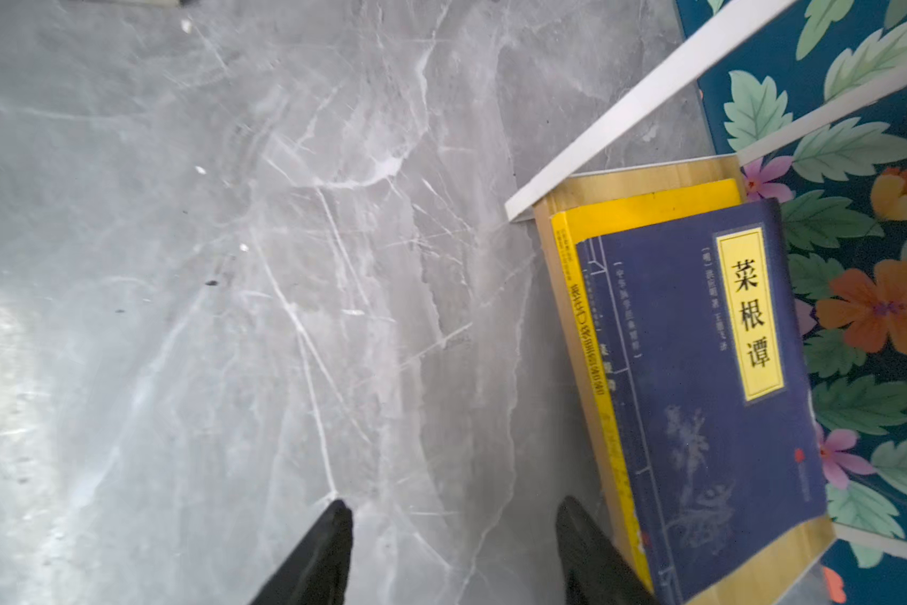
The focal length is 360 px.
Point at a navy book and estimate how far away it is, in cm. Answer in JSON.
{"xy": [708, 400], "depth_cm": 20.1}
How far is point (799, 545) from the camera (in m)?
0.25
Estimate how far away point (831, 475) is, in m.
0.34
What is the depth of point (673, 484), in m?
0.19
